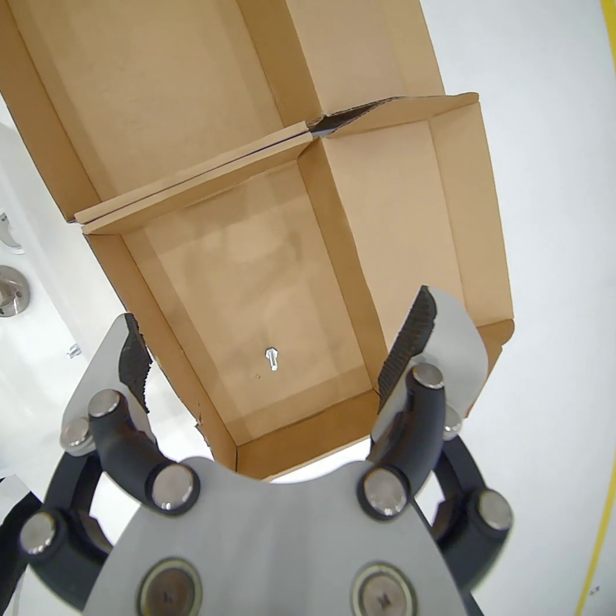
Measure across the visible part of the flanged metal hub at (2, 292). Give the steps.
True size: about 5.5 cm
Edge pixels: (2, 265), (2, 317)
Apparent size = 317 - 265 = 52 px
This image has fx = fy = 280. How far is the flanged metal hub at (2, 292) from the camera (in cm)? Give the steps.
Distance from the camera = focal length * true size / apparent size = 280 * 5.5 / 52 = 29.6 cm
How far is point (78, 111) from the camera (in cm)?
25.6
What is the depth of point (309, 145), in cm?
25.7
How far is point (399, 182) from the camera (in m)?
0.300
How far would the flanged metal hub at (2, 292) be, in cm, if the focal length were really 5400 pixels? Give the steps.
Distance from the camera = focal length * true size / apparent size = 5400 * 5.5 / 52 = 571.2 cm
